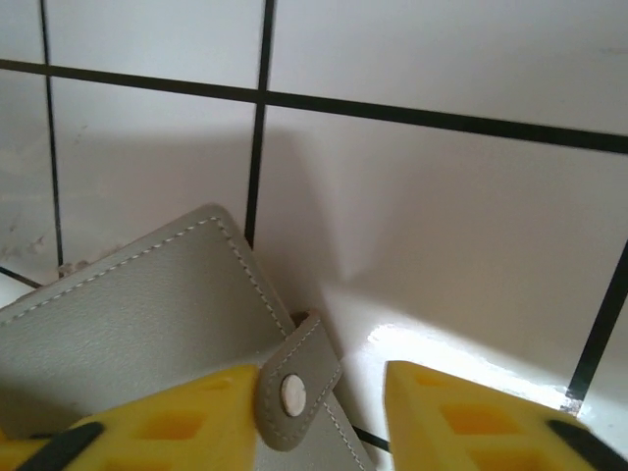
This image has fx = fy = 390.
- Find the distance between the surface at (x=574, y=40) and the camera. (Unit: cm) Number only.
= 8
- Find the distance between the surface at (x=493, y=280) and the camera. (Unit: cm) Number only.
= 10
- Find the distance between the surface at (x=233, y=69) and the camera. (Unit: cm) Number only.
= 12
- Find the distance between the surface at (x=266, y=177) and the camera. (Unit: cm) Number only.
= 12
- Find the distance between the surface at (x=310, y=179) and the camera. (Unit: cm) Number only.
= 11
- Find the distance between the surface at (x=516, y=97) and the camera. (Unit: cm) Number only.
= 9
